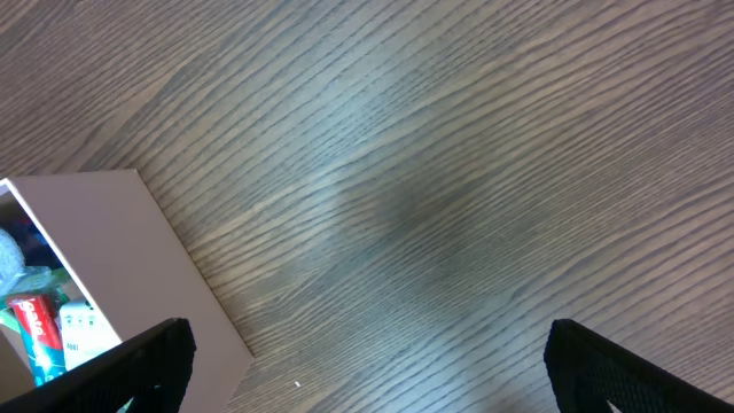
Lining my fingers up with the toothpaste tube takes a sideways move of 9.9 inches left.
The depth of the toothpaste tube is 11.6 inches.
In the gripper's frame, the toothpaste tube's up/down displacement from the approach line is 6.0 inches down.
